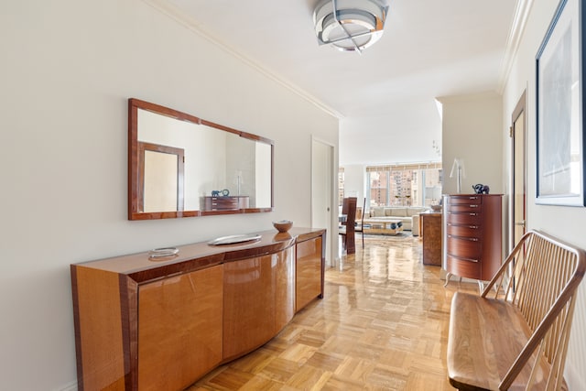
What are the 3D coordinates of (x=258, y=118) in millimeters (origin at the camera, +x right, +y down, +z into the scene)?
(-335, -749, 3158)

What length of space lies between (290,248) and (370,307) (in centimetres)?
107

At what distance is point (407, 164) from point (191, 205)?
9411 millimetres

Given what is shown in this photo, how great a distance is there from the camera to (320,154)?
490 centimetres

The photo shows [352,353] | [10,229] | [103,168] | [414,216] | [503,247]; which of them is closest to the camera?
[10,229]

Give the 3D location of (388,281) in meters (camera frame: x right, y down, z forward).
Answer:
(1.17, 1.06, 3.97)

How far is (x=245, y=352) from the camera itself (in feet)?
6.91

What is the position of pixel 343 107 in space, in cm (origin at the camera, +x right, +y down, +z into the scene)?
(73, -127, 468)

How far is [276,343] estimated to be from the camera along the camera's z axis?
234 centimetres

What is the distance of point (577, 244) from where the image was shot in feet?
3.87

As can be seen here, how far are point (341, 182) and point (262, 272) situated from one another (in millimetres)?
9357

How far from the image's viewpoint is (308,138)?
4.15 metres

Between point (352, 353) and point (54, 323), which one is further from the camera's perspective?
point (352, 353)

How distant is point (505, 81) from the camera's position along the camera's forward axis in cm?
345

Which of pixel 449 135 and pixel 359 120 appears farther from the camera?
pixel 359 120

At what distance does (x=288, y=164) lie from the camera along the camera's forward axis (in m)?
3.69

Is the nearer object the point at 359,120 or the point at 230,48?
the point at 230,48

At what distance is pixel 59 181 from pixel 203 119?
3.68 ft

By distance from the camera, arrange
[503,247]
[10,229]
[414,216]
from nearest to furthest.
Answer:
[10,229] → [503,247] → [414,216]

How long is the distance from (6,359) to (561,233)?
8.06ft

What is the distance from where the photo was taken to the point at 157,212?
206cm

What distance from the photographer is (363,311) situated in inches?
116

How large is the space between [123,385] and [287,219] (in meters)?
2.41
